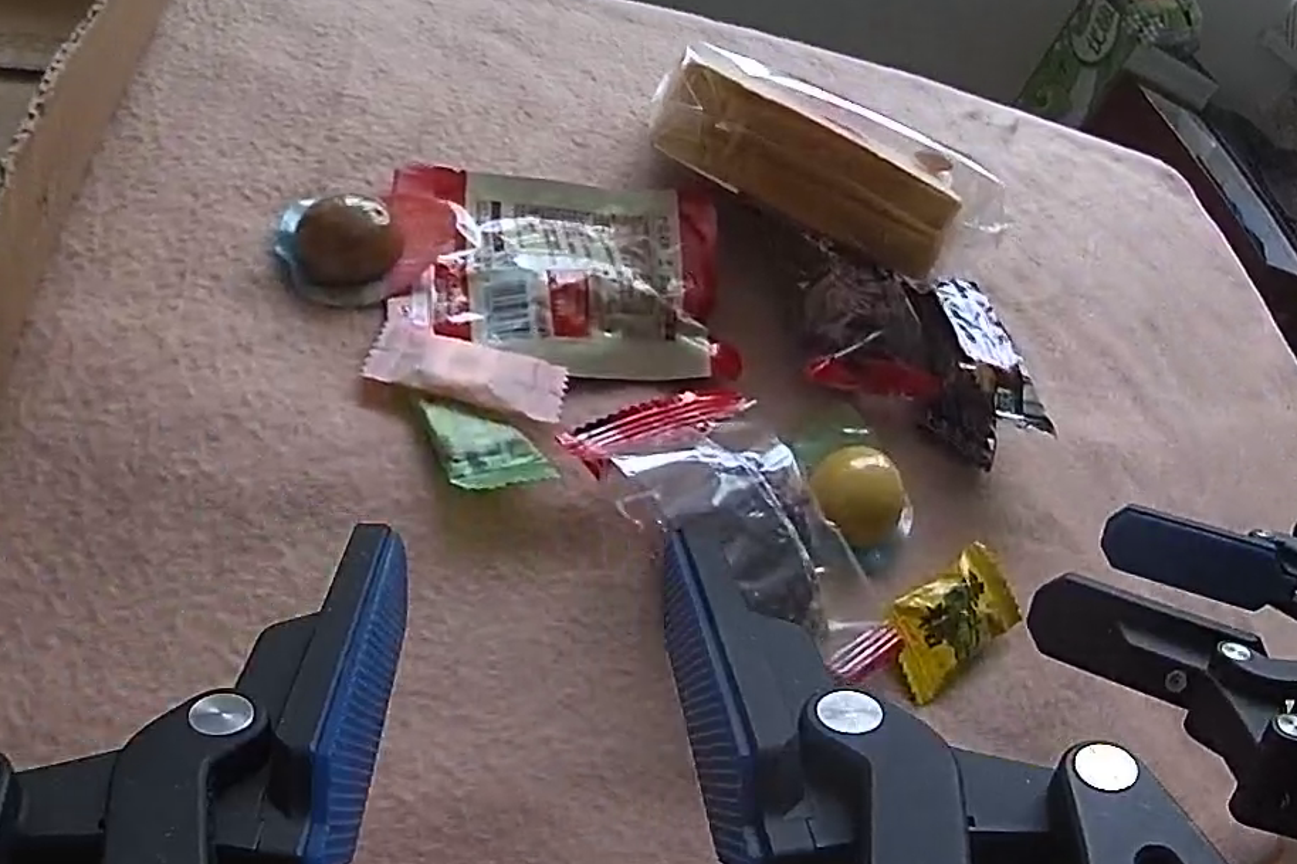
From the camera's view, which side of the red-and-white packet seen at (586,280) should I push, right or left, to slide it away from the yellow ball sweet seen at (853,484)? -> right
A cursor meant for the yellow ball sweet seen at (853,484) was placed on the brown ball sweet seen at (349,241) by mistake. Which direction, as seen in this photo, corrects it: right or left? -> right
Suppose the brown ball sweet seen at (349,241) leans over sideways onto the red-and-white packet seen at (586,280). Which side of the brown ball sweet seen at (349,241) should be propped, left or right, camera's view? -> right
